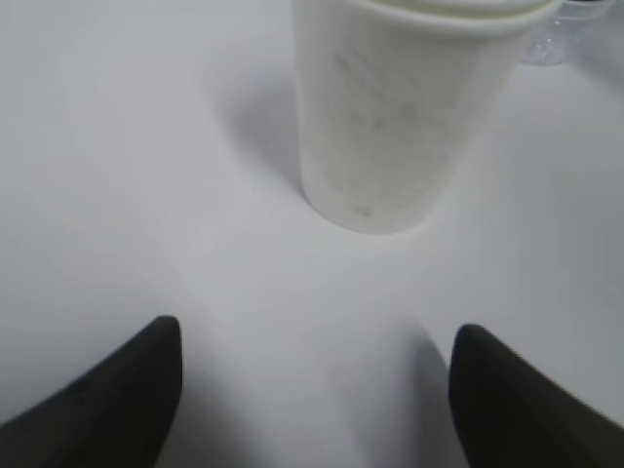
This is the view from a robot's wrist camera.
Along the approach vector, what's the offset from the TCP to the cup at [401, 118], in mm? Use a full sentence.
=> Along where the gripper points, the separation between its tips and the cup at [401, 118] is 17 millimetres.
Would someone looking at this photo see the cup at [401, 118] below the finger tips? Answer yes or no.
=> No.
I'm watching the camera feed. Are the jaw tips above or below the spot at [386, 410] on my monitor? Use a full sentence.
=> The jaw tips appear above the spot at [386, 410] in the 2D image.
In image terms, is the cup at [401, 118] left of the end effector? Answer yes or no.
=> no
